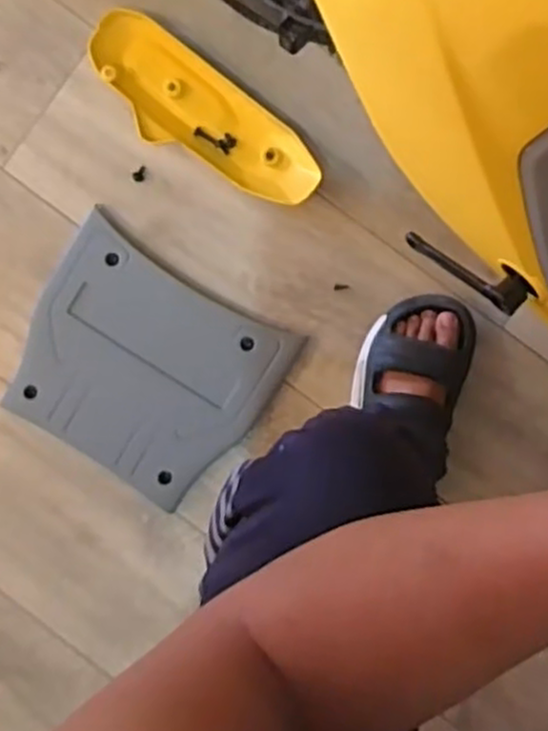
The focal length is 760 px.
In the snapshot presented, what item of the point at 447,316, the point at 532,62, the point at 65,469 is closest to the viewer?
the point at 532,62

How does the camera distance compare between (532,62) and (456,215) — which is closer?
(532,62)

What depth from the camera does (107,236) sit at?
878mm

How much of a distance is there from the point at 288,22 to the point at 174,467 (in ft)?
1.64

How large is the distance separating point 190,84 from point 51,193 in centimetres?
20.5

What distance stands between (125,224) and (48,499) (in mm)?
328

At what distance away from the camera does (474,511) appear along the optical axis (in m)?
0.34

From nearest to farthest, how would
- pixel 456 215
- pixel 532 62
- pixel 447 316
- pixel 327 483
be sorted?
pixel 532 62 → pixel 327 483 → pixel 456 215 → pixel 447 316

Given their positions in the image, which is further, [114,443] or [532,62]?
[114,443]

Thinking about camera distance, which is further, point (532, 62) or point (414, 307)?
point (414, 307)

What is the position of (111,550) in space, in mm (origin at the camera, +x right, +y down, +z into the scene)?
(-185, 208, 926)

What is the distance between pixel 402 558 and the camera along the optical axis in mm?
341

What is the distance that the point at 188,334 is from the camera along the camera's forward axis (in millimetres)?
883

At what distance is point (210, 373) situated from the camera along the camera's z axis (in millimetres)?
879

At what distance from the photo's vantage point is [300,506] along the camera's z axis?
1.357 ft

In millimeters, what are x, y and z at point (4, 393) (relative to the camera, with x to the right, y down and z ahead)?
(-306, 27, 907)

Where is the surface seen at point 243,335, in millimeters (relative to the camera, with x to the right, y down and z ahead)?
(-34, -37, 870)

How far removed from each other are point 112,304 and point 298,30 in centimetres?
39.6

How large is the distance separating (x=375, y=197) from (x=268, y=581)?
586 mm

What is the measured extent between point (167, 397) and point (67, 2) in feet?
1.55

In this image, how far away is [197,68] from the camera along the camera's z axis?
0.84m

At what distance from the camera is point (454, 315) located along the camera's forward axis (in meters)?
0.83

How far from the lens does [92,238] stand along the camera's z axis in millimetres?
878
